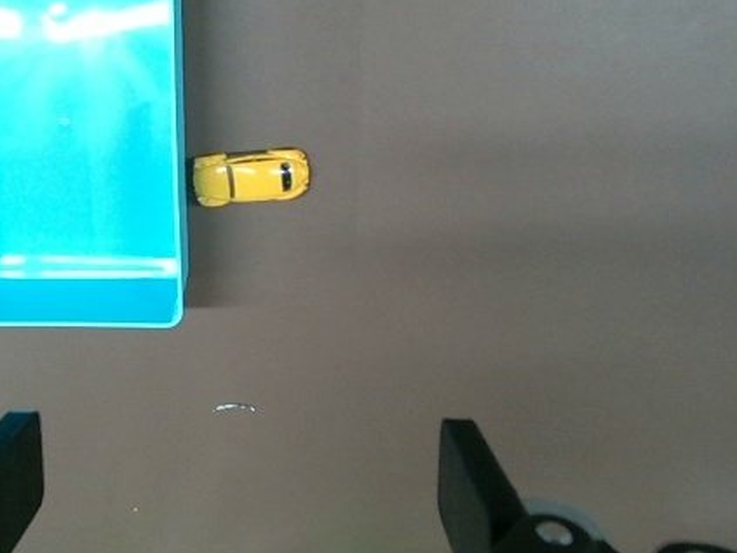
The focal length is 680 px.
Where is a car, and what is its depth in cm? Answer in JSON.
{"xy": [253, 177], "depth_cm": 60.6}
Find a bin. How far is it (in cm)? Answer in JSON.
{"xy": [20, 149], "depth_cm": 63.3}
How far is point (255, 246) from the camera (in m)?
0.652
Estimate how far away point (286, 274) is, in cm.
65.8
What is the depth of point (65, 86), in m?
0.622
